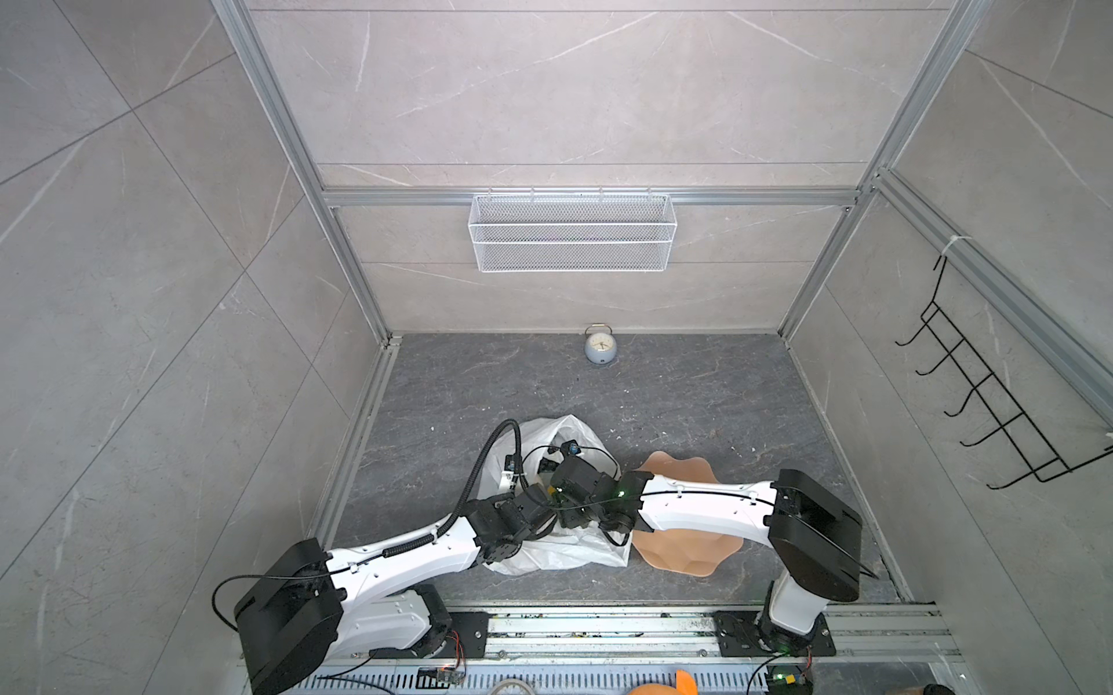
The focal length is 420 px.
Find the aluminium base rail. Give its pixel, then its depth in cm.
(528, 651), 74.5 cm
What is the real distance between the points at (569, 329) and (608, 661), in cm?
79.2
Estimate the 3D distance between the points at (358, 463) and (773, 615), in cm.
87.6
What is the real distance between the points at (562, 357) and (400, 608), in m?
0.721
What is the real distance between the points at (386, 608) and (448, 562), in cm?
12.8
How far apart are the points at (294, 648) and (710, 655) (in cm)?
66.2
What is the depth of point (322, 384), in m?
0.982
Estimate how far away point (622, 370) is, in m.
1.146
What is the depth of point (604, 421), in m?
1.042
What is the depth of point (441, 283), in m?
1.135
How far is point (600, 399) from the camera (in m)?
1.083
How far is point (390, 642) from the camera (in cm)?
59.3
